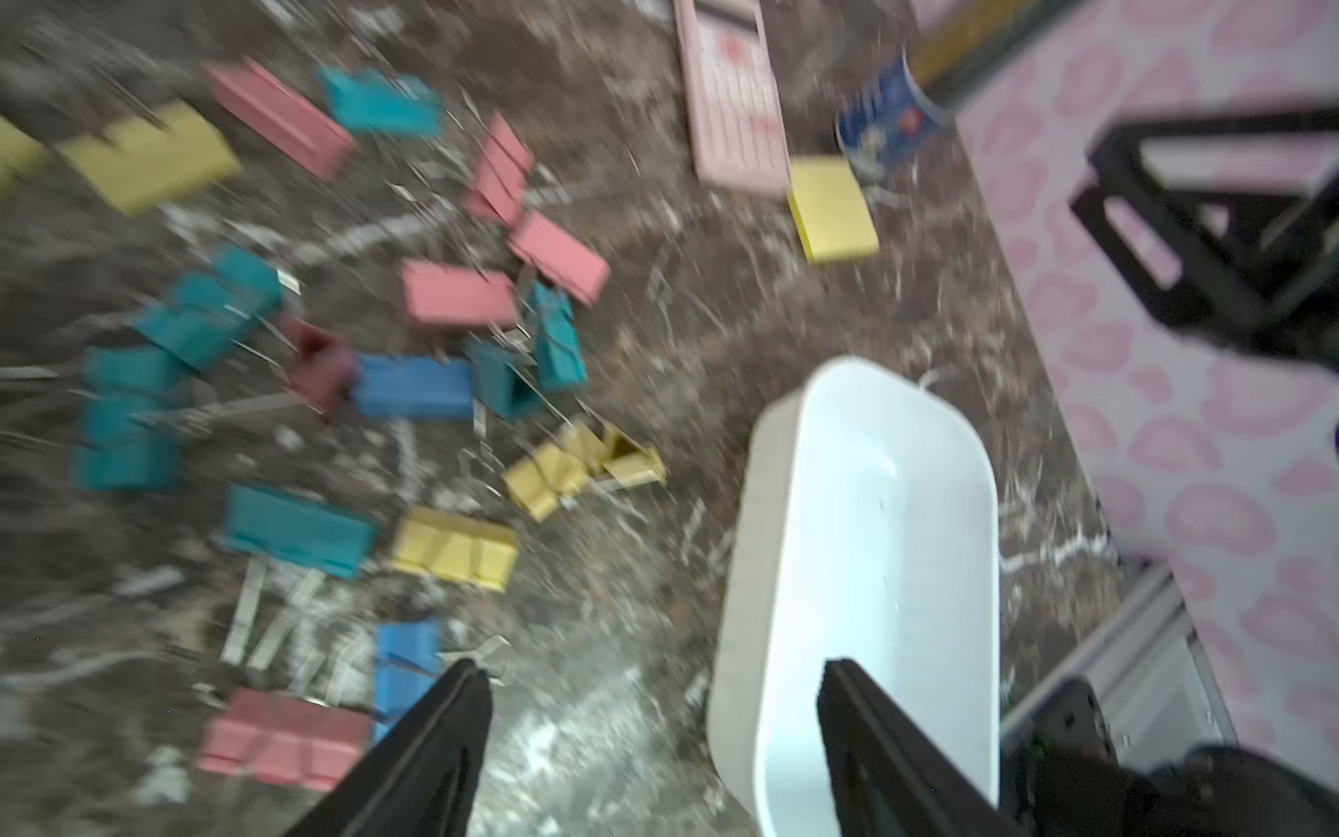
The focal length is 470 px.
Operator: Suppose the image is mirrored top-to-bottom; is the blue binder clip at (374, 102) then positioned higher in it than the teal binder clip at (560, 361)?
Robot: no
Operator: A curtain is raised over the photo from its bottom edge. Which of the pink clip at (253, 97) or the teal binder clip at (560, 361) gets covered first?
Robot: the teal binder clip
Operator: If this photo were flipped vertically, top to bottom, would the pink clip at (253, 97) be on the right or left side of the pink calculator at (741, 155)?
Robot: left
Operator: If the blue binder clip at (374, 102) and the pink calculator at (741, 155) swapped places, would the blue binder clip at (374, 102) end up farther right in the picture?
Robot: yes
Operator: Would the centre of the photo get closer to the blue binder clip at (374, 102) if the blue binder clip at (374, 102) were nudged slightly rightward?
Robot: yes
